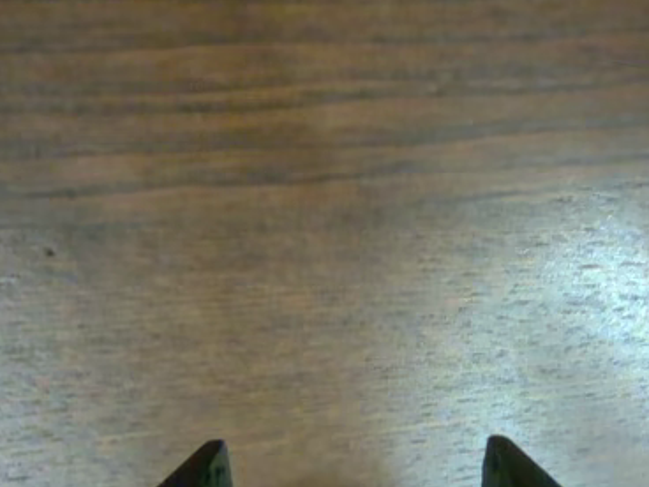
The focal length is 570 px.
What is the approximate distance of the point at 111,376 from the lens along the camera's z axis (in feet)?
0.412

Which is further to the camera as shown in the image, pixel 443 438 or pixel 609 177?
pixel 443 438

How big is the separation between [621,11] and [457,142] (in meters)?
0.038

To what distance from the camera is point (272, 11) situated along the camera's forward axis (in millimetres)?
98

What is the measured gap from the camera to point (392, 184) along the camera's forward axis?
114 millimetres

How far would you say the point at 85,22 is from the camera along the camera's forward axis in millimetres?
96

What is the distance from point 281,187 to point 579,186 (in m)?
0.063

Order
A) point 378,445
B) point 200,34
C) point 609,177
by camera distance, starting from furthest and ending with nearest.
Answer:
point 378,445
point 609,177
point 200,34

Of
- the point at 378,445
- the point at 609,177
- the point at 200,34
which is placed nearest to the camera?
the point at 200,34

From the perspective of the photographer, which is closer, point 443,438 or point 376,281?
point 376,281

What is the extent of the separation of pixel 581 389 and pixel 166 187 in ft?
0.374

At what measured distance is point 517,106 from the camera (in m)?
0.110

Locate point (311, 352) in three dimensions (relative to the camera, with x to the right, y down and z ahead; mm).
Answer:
(-3, 25, 129)

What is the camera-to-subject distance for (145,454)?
5.36 inches

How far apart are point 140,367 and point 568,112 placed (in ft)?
0.341

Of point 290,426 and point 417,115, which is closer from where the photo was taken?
point 417,115

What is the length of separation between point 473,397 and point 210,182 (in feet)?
0.275

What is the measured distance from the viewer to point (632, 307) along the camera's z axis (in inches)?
5.32

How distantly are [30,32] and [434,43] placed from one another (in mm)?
67

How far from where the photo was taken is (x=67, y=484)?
137 mm

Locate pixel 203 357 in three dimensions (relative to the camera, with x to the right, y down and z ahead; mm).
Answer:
(-26, 25, 126)

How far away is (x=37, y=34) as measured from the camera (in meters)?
0.096

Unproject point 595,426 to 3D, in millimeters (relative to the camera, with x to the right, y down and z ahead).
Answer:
(75, 51, 152)
